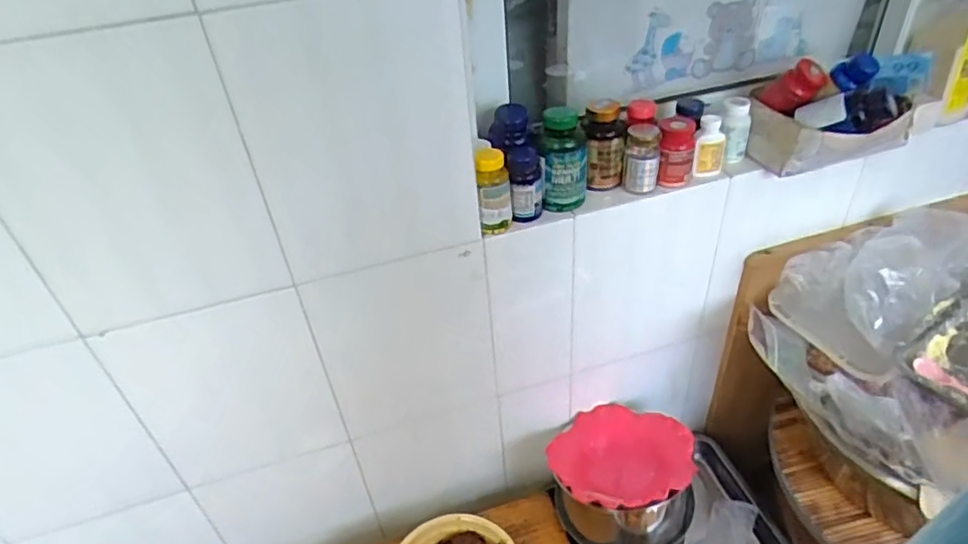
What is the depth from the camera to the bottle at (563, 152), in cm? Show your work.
Opposite edges: (560, 106), (567, 211)
Actual span across the view ≈ 14.6 cm
Span in pixels = √((567 - 560)² + (211 - 106)²) = 105 px
Focal length ≈ 600 px
Distance from the camera = focal length · actual span / span in pixels = 600 · 14.6 / 105 = 83.4 cm
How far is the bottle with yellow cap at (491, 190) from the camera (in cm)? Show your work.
Opposite edges: (490, 146), (496, 234)
Actual span across the view ≈ 11.8 cm
Span in pixels = √((496 - 490)² + (234 - 146)²) = 88 px
Distance from the camera = focal length · actual span / span in pixels = 600 · 11.8 / 88 = 80.5 cm
